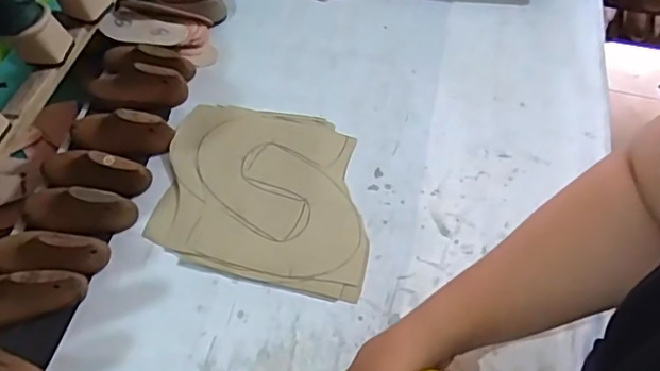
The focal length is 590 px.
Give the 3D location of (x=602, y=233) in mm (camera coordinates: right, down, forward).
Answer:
(213, 37, 458)

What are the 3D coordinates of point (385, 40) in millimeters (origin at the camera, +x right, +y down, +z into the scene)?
(80, -209, 837)

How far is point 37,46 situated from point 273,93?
28.5cm

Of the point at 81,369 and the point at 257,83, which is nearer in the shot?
the point at 81,369

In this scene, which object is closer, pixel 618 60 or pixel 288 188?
pixel 288 188

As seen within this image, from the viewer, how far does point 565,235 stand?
46.9cm

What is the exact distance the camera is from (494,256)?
498 millimetres

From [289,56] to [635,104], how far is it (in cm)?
110.4

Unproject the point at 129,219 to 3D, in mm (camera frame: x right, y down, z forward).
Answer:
(-231, 37, 711)

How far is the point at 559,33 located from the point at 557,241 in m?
0.452

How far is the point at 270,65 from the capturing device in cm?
83.4

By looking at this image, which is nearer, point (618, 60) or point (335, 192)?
point (335, 192)

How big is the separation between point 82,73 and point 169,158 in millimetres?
280

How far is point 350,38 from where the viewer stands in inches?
33.43

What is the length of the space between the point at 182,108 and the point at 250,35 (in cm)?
15.0

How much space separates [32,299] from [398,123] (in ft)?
1.499

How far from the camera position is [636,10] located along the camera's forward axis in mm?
1350

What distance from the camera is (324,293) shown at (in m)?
0.660

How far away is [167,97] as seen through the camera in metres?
0.796

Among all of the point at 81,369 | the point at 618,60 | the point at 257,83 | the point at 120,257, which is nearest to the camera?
the point at 81,369

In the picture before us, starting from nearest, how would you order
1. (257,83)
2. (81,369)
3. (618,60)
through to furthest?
(81,369)
(257,83)
(618,60)

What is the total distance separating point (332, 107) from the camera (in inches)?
30.71

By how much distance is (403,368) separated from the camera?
1.686 ft
